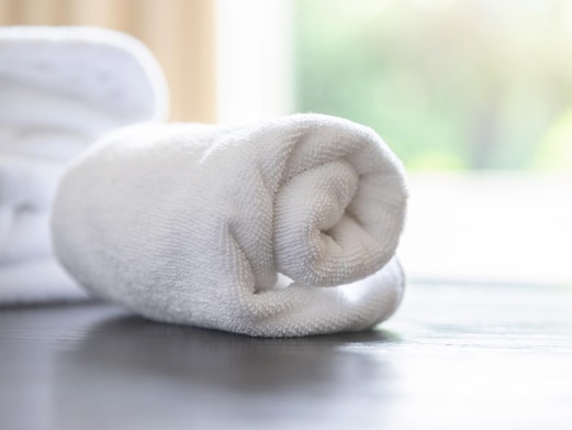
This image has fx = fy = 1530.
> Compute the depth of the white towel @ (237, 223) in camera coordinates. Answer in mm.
639
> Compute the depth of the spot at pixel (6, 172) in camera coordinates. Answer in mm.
778
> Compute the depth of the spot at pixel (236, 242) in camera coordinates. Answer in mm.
645
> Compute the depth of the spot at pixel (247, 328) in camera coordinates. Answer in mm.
660
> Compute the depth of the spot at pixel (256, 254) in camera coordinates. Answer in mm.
645
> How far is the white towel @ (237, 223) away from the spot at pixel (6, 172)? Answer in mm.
190
